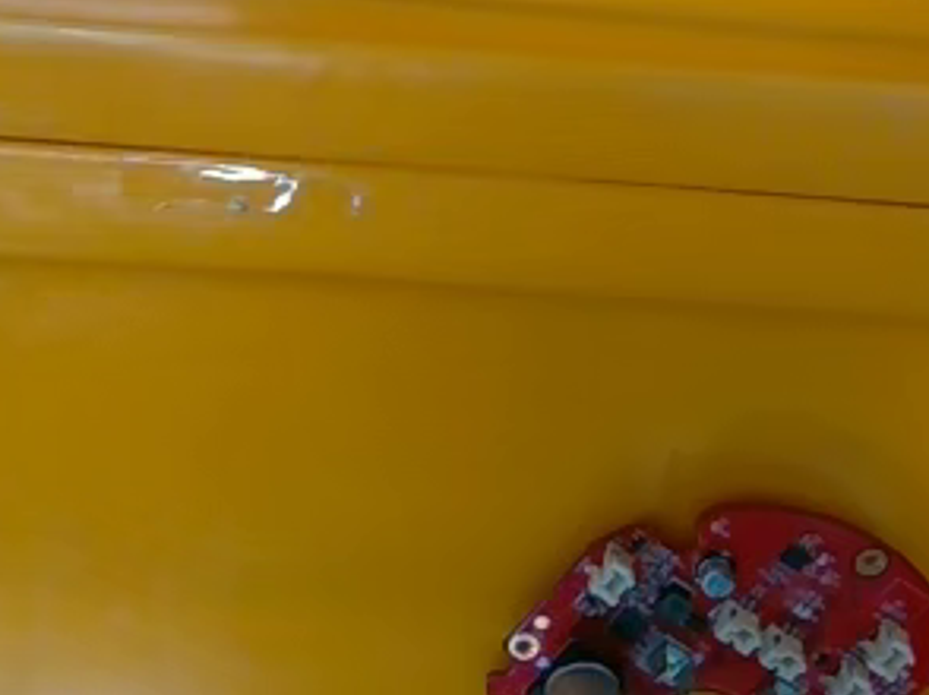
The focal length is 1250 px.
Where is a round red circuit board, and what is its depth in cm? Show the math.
Pixel: (810, 636)
Edges: (511, 664), (921, 694)
Size in the image = √((921 - 511)² + (694 - 664)²) = 411 px
Actual size ≈ 8.3 cm
Distance = focal length × actual size / size in the image = 1250 × 8.3 / 411 = 25.2 cm
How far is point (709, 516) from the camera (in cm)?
23.8
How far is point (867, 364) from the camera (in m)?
0.237
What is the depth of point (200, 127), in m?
0.157
